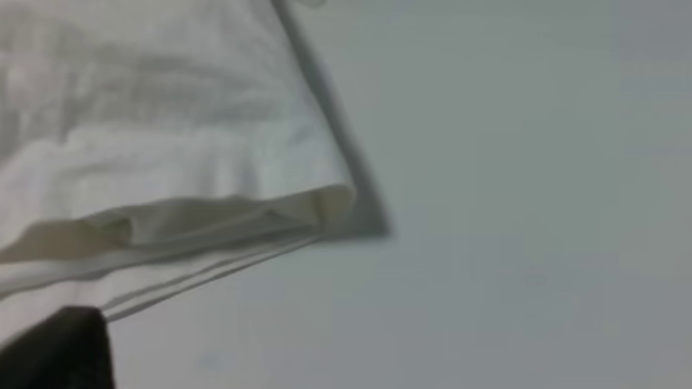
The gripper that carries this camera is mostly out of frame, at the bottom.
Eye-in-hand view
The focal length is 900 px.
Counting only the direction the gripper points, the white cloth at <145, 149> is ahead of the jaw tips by 263 millimetres.
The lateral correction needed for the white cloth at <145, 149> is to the left.
